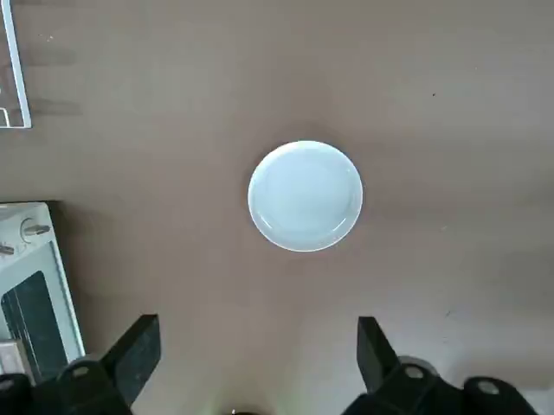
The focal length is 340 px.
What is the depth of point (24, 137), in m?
0.54
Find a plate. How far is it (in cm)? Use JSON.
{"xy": [305, 189], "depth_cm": 55.8}
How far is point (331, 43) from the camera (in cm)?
49.9
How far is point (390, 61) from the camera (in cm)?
50.7
